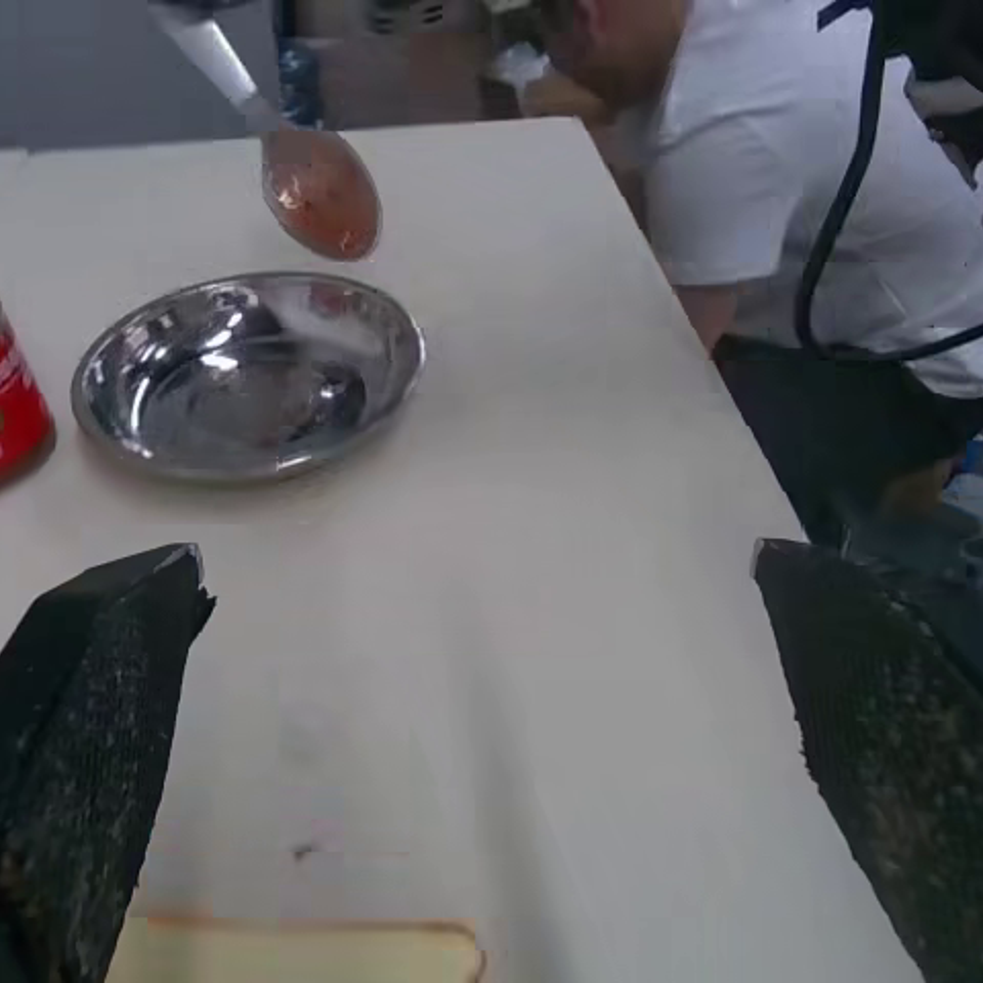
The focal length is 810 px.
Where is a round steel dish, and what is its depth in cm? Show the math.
Position in the image: (252, 377)
Edges: (74, 377), (416, 377)
Size in the image = 416 - 74 = 342 px
True size: about 13.6 cm
Depth = focal length * true size / size in the image = 810 * 13.6 / 342 = 32.2 cm
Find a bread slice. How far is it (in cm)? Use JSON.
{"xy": [197, 951], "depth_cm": 17.6}
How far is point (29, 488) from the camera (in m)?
0.309
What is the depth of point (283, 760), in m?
0.219
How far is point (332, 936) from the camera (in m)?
0.181
